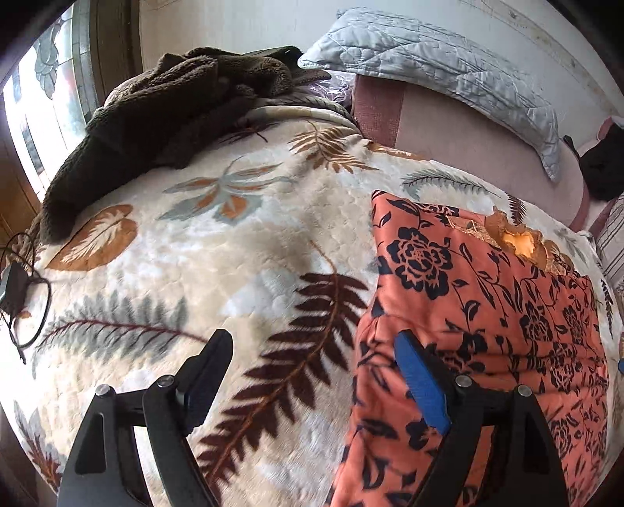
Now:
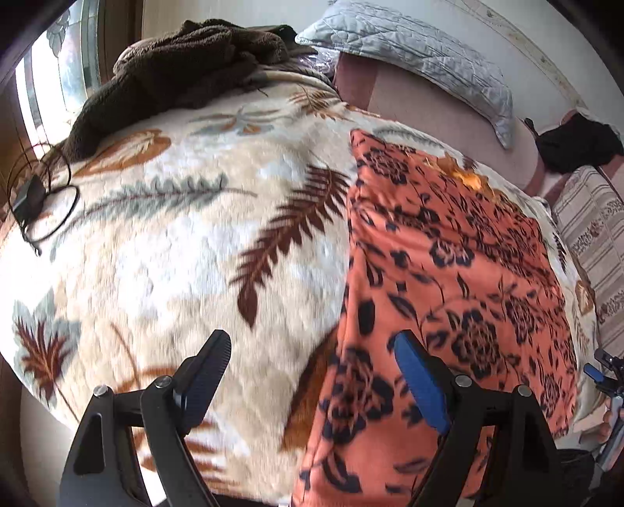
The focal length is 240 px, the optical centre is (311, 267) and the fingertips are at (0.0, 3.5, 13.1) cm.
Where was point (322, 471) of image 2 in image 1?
out of view
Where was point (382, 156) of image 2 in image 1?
[414, 244]
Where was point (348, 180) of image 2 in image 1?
[363, 292]
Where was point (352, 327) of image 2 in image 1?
out of view
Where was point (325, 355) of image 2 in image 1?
out of view
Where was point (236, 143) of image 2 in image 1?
[205, 242]
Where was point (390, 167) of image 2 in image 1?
[425, 265]
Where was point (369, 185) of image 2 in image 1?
[391, 316]
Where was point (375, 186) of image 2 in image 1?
[400, 315]
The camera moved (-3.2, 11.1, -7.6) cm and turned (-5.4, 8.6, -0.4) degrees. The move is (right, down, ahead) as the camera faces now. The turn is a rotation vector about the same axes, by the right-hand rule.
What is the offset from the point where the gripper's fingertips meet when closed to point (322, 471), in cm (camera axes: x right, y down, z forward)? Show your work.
In image 1: out of view, so can't triangulate
Depth ≈ 11.0 cm
Right of the camera ≈ 0.7 cm
Down from the camera ≈ 12.8 cm
Offset = (right, down, depth) − fingertips = (0.7, 12.8, 11.0) − (0.0, 3.5, 13.1) = (0.7, 9.3, -2.1) cm
Between the fingers? no
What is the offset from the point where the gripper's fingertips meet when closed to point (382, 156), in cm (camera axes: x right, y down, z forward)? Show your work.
In image 1: (414, 244)
Lens distortion: too large to triangulate
Depth ≈ 28.9 cm
Right of the camera ≈ 9.6 cm
Down from the camera ≈ -15.1 cm
Offset = (right, down, depth) − fingertips = (9.6, -15.1, 28.9) − (0.0, 3.5, 13.1) = (9.6, -18.6, 15.8) cm
Between the fingers? no
